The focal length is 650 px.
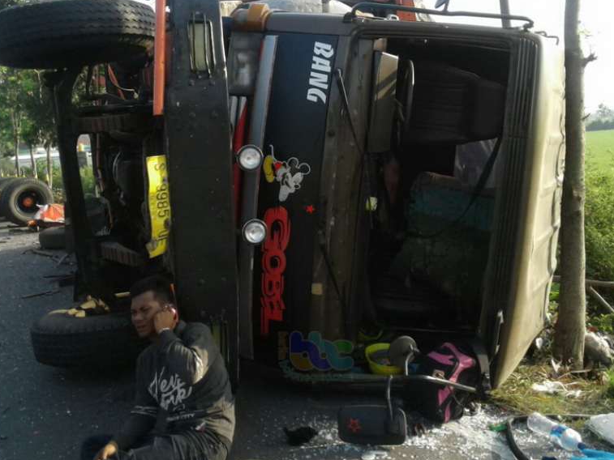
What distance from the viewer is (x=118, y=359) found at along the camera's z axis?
4343 mm

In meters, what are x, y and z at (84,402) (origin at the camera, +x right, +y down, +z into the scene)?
(-1.45, 1.13, 4.26)

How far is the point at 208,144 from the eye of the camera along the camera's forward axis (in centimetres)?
354

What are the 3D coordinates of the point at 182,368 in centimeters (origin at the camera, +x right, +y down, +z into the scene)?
(-59, 66, 310)

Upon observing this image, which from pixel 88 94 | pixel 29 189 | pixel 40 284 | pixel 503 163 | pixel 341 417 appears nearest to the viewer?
pixel 341 417

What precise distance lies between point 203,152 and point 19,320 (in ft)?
12.2

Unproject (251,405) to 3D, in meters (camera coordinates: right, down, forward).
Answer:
(-0.36, 1.14, 4.23)

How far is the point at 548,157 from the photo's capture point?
4342mm

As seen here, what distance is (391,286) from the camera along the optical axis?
5.16 meters

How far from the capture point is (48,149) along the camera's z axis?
22.2 meters

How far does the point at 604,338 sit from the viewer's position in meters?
5.47

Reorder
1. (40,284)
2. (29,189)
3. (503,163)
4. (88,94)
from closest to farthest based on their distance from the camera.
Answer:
(503,163) < (88,94) < (40,284) < (29,189)

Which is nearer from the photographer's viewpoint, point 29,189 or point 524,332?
point 524,332

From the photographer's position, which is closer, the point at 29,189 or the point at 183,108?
the point at 183,108

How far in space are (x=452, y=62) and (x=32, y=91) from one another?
16263 millimetres

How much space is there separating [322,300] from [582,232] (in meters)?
2.41

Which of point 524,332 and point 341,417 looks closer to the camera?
point 341,417

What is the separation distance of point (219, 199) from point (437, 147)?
2658mm

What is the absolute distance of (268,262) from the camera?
164 inches

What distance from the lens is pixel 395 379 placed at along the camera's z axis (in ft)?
12.2

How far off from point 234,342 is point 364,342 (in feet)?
3.67

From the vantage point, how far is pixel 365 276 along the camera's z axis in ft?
14.6

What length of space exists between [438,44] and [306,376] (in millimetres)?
2577
